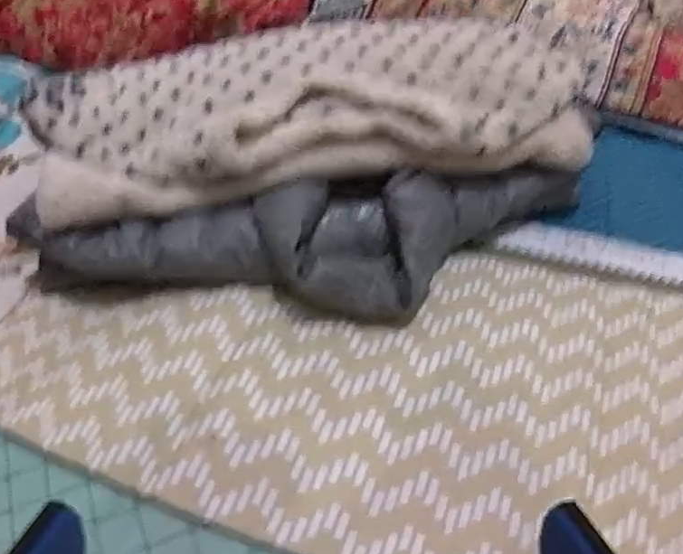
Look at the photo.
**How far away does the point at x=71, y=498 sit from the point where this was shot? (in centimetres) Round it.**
The camera is 27 centimetres from the point at x=71, y=498.

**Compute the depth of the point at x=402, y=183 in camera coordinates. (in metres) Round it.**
Its depth is about 0.39 metres.

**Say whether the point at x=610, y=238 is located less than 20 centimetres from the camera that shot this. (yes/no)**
No.

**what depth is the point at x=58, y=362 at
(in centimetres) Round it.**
Depth: 35 centimetres.

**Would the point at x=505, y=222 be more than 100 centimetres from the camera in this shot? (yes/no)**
No.

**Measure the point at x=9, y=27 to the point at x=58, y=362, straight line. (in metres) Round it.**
It comes to 0.69 metres.

